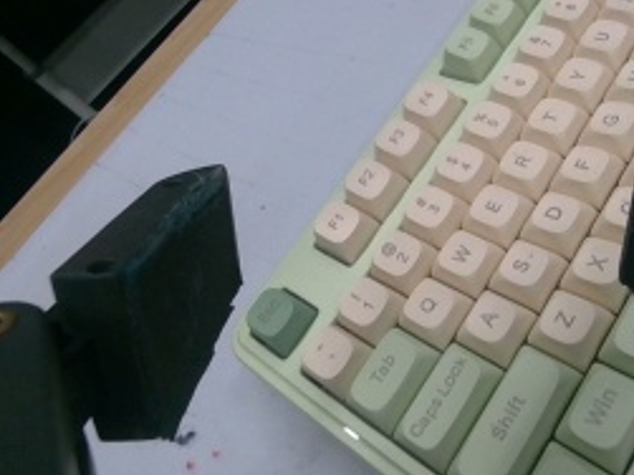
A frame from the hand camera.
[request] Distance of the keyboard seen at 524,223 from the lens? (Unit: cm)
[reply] Depth: 16.4 cm.
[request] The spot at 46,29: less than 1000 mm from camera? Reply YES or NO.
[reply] NO
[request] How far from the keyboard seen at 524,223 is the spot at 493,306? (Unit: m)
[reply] About 0.031 m, straight-line.
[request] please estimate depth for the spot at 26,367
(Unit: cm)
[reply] 6.8 cm from the camera.
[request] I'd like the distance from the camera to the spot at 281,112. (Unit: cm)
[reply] It's roughly 31.3 cm from the lens.
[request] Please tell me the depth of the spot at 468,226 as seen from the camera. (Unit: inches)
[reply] Around 6.7 in.
